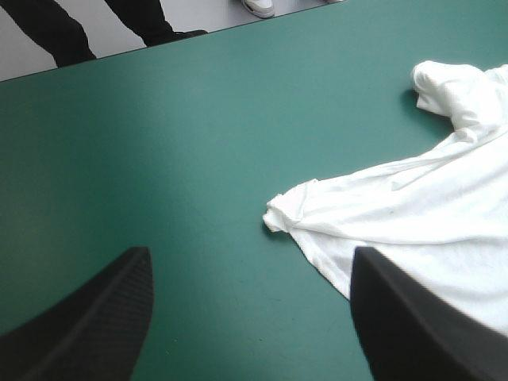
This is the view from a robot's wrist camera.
<question>Looking at this frame, should the TCP go left to align with the white cloth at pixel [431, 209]?
Options: Yes | No</question>
<answer>No</answer>
<question>What is the depth gap between the gripper fingertips and the white cloth, along the approach direction only?
Options: 526 mm | 324 mm</question>
<answer>324 mm</answer>
